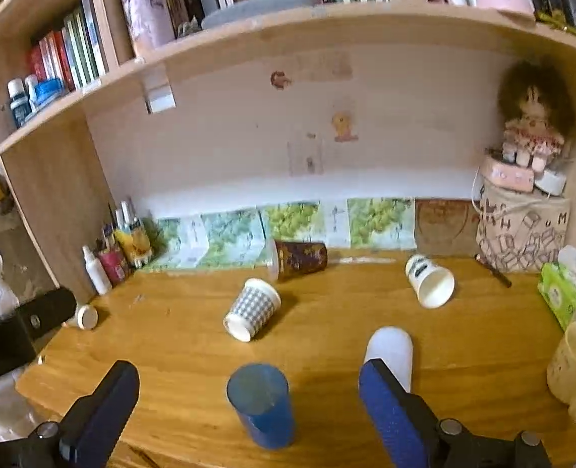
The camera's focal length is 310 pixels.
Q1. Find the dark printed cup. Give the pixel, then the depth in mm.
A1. (299, 258), 592 millimeters

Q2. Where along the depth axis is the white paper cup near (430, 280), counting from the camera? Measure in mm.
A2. 472 millimeters

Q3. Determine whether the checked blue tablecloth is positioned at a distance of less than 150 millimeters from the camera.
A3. This photo doesn't show any checked blue tablecloth.

